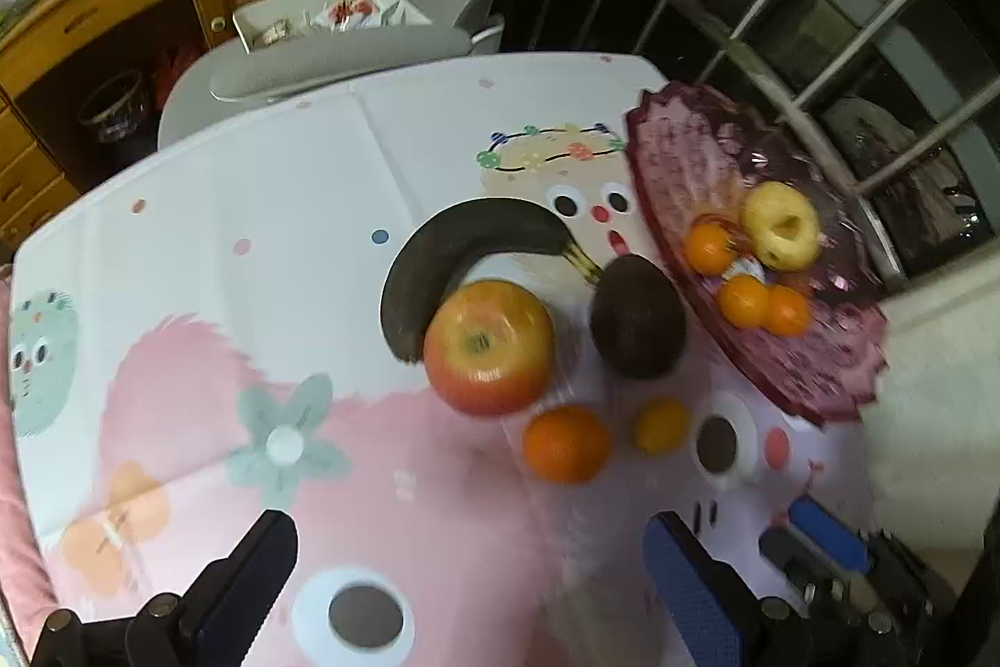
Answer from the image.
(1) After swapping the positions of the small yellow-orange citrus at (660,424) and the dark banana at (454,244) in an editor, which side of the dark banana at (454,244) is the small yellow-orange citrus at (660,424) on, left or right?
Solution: left
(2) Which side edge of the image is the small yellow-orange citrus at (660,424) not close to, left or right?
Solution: left
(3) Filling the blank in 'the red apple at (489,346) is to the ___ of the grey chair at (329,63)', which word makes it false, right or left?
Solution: left
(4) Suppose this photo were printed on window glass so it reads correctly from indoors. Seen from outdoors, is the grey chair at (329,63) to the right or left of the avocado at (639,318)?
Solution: right
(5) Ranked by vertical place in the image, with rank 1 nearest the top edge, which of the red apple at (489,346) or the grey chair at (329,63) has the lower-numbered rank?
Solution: the grey chair
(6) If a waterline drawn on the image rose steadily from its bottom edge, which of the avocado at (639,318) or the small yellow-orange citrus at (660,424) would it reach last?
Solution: the avocado
